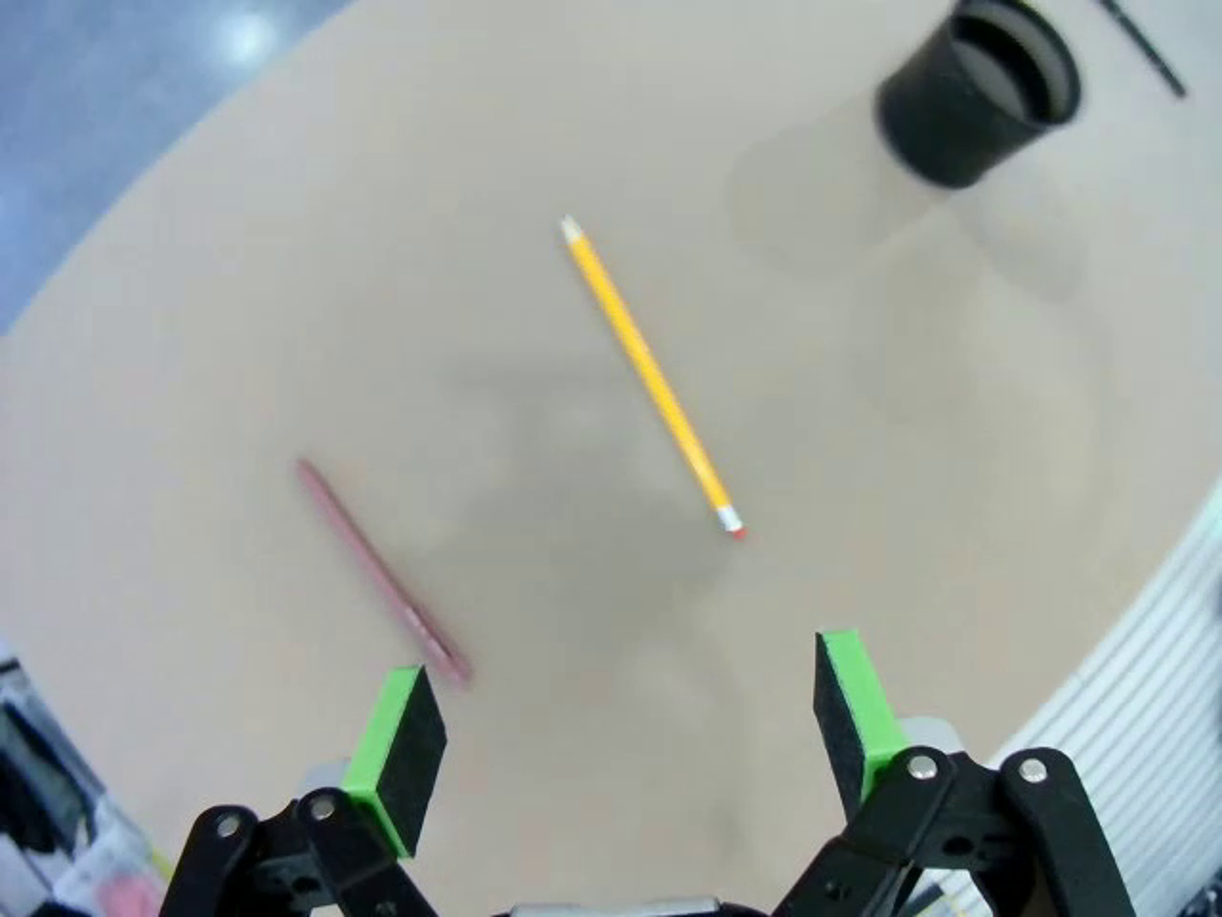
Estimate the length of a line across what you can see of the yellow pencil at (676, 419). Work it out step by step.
Physical size: about 18.8 cm
Endpoints: (564, 217), (742, 538)
Size in pixels = sqrt((742 - 564)^2 + (538 - 217)^2) = 367 px
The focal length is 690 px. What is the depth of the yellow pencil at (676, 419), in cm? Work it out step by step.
Distance from the camera = focal length * physical size / size in pixels = 690 * 18.8 / 367 = 35.3 cm
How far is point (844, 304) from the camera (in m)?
0.351
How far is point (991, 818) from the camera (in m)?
0.085
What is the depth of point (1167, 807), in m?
0.434
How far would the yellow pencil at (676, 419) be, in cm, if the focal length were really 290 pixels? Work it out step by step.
Distance from the camera = focal length * physical size / size in pixels = 290 * 18.8 / 367 = 14.9 cm
